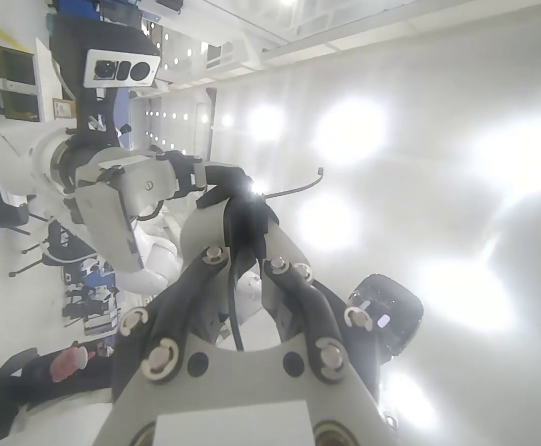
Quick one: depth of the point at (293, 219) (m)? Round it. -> 4.8
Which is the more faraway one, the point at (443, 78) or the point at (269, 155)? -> point at (269, 155)
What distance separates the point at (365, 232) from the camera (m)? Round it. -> 3.7
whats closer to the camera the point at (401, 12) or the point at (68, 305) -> point at (401, 12)
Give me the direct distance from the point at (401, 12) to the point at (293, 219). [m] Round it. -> 3.5
